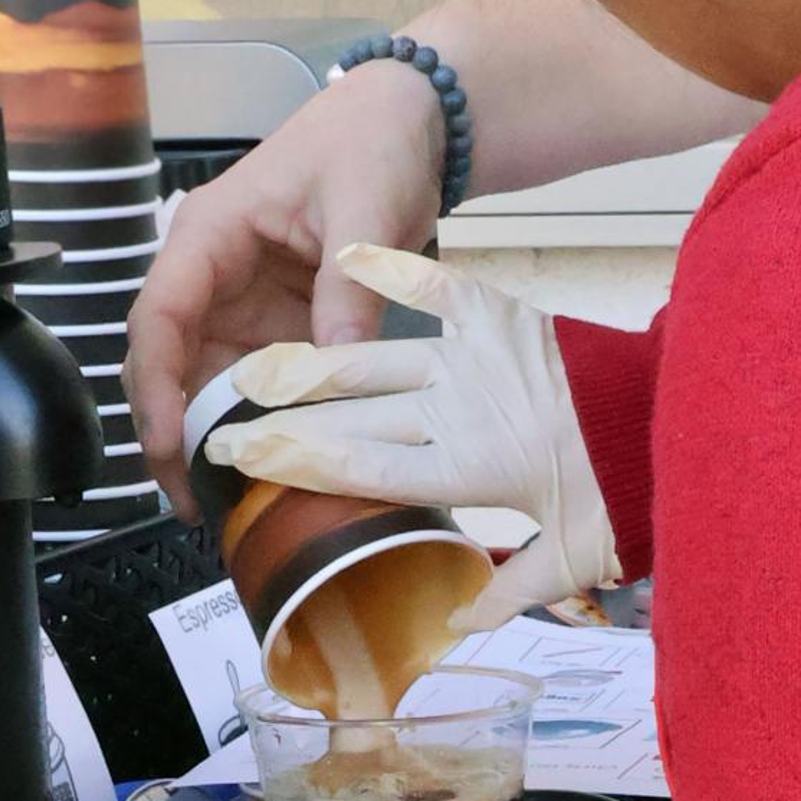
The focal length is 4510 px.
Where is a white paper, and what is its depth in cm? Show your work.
Position in the image: (564, 718)
Opposite edges: (190, 695), (650, 706)
Span in pixels = √((650 − 190)² + (706 − 695)²) = 460 px
Physical span ≈ 17.1 cm
Distance from the camera = focal length × physical span / span in pixels = 4510 × 17.1 / 460 = 167.7 cm
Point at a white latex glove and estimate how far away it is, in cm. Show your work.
Position in the image: (437, 424)
Opposite edges: (256, 350), (616, 539)
Span in pixels = √((616 − 256)² + (539 − 350)²) = 407 px
Physical span ≈ 12.9 cm
Distance from the camera = focal length × physical span / span in pixels = 4510 × 12.9 / 407 = 142.9 cm
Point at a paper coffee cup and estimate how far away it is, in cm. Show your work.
Position in the image: (331, 574)
Opposite edges: (187, 427), (426, 669)
Span in pixels = √((426 − 187)² + (669 − 427)²) = 340 px
Physical span ≈ 10.8 cm
Distance from the camera = focal length × physical span / span in pixels = 4510 × 10.8 / 340 = 143.3 cm
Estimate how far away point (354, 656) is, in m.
1.437
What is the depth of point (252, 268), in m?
1.629
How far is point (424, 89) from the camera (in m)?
1.686
